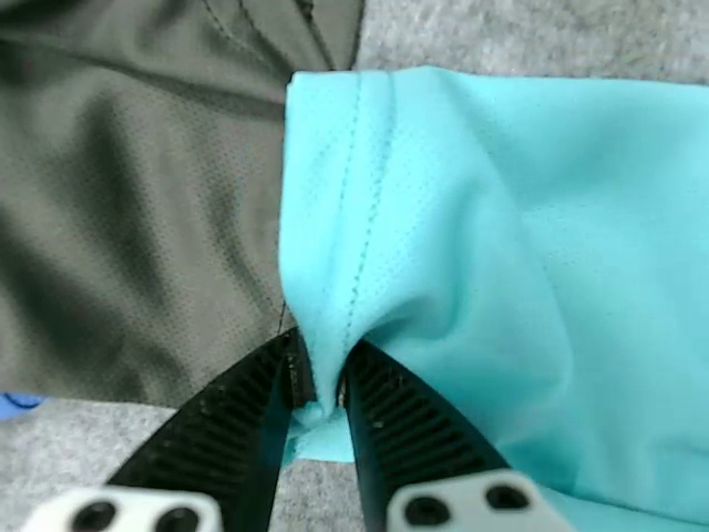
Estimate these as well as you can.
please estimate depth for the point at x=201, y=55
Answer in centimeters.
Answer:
10.9 centimeters
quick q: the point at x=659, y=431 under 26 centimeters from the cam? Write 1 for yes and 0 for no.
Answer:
1
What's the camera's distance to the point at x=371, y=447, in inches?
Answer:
3.5 inches
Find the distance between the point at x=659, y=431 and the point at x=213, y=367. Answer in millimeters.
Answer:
114 millimeters
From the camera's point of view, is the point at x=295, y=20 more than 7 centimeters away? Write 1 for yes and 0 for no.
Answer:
1
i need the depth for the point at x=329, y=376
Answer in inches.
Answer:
4.5 inches
